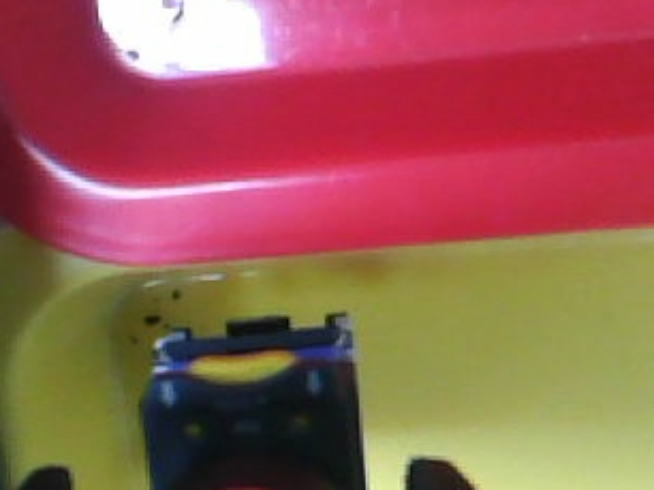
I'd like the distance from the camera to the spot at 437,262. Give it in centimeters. 19.7
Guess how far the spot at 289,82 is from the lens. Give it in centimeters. 18.2
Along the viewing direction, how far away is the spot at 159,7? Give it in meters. 0.181
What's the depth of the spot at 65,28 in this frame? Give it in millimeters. 173
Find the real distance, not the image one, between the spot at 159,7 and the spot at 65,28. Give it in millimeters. 17
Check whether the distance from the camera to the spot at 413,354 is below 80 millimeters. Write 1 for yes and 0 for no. 0
